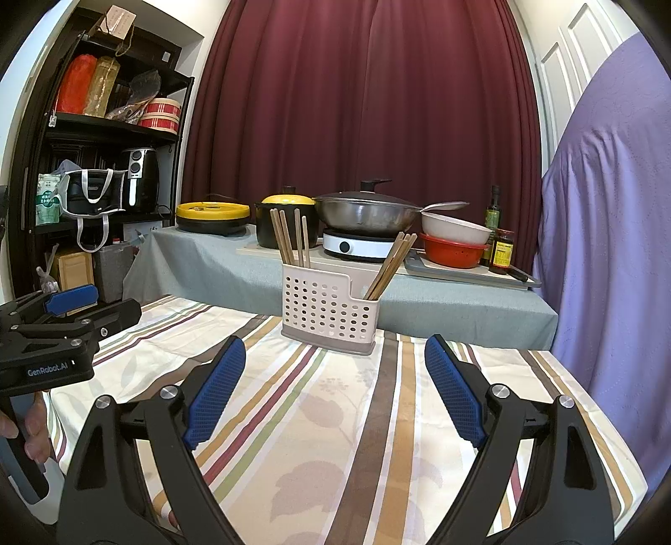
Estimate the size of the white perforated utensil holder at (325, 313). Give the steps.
Real size ≈ 15.9 cm
Opposite edges: (324, 347), (333, 264)
Size in pixels = √((333 − 324)² + (347 − 264)²) = 83 px
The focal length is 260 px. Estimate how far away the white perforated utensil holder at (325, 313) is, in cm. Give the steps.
Depth = focal length × real size ÷ size in pixels = 260 × 15.9 ÷ 83 = 49.8 cm
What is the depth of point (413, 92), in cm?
89.9
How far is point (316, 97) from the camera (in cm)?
100.6
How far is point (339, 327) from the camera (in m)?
0.455
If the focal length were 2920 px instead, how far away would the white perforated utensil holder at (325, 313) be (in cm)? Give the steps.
Depth = focal length × real size ÷ size in pixels = 2920 × 15.9 ÷ 83 = 559.4 cm
